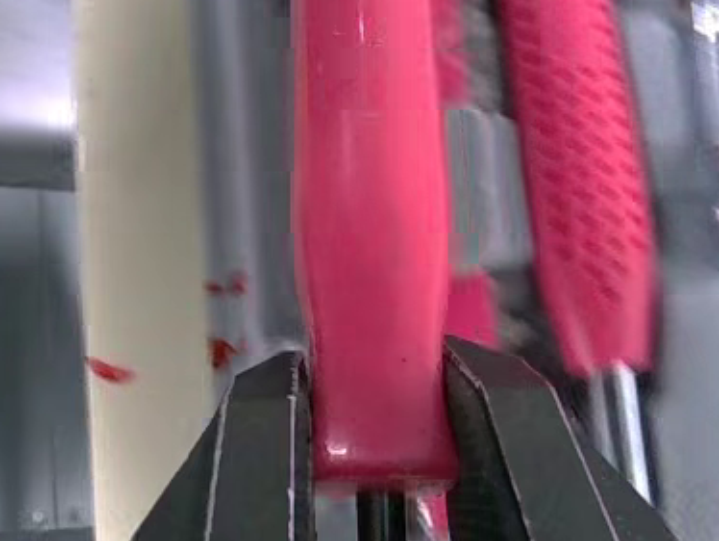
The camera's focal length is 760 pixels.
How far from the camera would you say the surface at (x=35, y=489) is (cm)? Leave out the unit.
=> 78.5
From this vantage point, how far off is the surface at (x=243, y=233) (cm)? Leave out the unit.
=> 14.0
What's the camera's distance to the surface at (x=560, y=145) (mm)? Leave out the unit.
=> 141
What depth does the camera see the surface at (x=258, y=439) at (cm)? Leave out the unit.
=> 7.2
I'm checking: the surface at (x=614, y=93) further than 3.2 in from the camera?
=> Yes
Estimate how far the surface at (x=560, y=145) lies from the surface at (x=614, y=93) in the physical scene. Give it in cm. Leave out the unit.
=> 1.4
